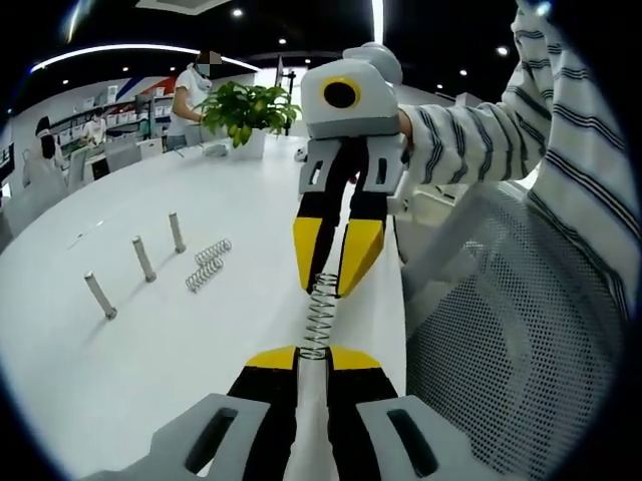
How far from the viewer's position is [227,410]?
0.049 m

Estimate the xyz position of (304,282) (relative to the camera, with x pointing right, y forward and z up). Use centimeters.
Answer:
(-0.7, 12.7, -1.9)

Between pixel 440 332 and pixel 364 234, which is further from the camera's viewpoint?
pixel 440 332

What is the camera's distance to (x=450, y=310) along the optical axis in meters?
0.191

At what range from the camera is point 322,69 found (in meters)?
0.111

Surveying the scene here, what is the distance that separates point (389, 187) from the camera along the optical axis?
0.423 ft

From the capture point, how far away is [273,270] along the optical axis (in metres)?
0.251

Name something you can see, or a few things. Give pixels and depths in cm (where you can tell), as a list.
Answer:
- mesh chair (502,332)
- striped sleeve (542,131)
- spring (319,316)
- potted plant (246,105): 58.0 cm

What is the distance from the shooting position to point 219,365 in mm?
142

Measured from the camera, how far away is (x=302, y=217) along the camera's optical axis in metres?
0.141

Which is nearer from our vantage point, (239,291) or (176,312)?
(176,312)

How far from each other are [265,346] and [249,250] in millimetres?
145

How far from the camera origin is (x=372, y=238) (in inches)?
4.64

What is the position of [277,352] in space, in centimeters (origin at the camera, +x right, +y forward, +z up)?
(-1.9, 9.4, -5.0)

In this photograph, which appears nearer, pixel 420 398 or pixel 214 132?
pixel 420 398

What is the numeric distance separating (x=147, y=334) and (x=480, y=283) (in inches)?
13.16

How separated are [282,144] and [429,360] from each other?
4.349 ft
